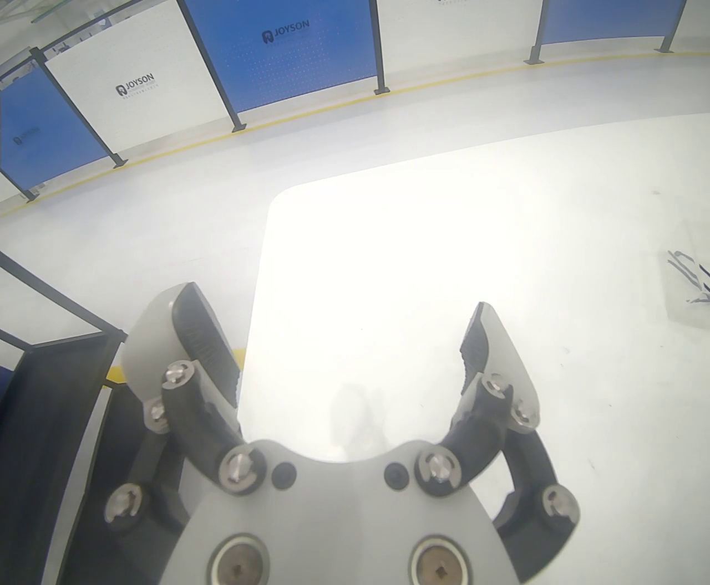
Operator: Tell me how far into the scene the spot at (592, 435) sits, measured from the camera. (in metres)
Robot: 0.185 metres
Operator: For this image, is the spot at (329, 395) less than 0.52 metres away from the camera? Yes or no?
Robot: Yes
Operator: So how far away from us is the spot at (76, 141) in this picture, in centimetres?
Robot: 262.9 centimetres
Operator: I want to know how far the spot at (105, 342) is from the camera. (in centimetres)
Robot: 72.5 centimetres
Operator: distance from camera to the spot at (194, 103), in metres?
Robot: 2.520 metres
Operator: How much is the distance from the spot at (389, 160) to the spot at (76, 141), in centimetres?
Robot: 340.2 centimetres
